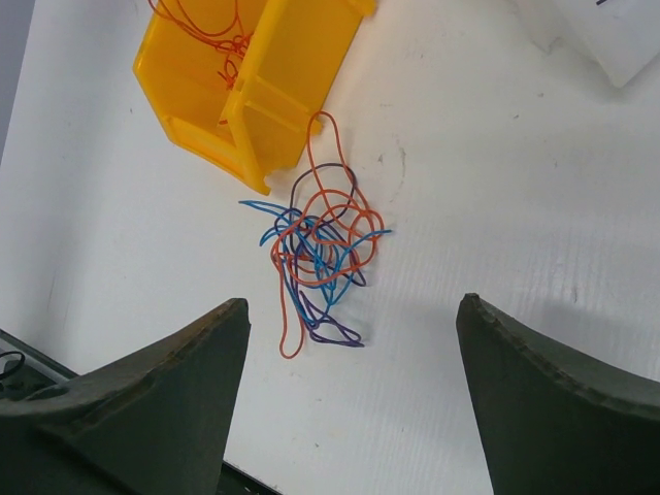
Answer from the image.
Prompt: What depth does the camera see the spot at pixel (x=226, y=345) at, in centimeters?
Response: 12.5

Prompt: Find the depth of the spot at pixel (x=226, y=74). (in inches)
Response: 14.0

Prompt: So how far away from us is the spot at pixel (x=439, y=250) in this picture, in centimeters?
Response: 25.8

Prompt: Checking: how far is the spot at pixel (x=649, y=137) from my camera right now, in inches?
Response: 8.1

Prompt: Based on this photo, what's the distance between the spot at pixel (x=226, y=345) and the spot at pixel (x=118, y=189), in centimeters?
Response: 39.0

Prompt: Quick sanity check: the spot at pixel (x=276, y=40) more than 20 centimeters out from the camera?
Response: Yes

